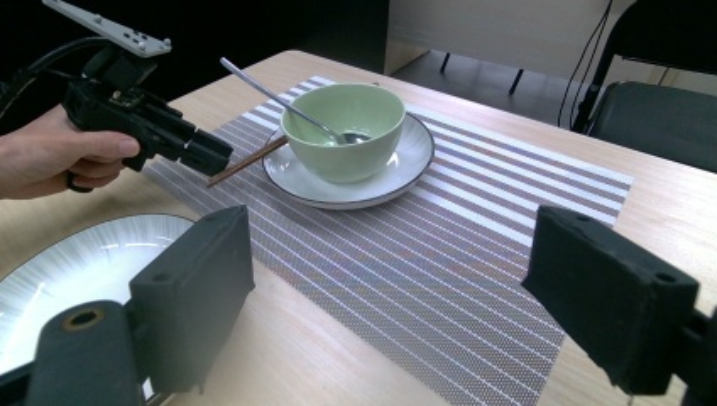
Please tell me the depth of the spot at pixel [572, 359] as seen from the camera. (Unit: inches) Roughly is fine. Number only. 10
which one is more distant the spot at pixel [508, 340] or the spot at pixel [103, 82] spot at pixel [103, 82]
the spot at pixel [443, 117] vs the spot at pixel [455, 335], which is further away spot at pixel [443, 117]
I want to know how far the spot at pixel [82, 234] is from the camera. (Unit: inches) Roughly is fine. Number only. 12
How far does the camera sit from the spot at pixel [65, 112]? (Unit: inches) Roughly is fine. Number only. 13
